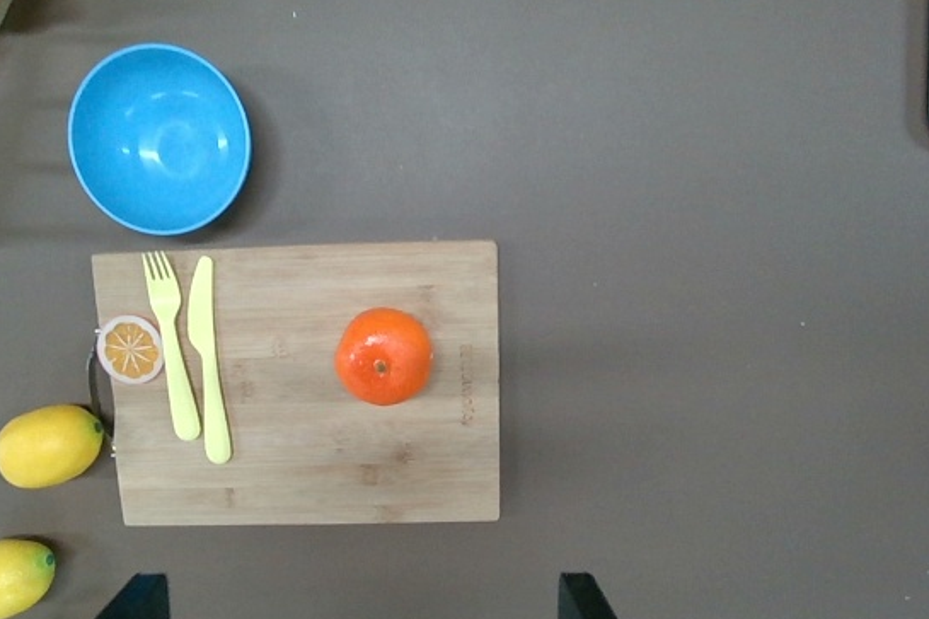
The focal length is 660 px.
### Verify: TCP axis passes within 4.3 centimeters of the orange near <386, 348>.
1: Yes
2: No
1

### Along the gripper's axis, how far is the orange near <386, 348> ahead of the jaws?
1: 31.9 centimeters
2: 21.4 centimeters
1

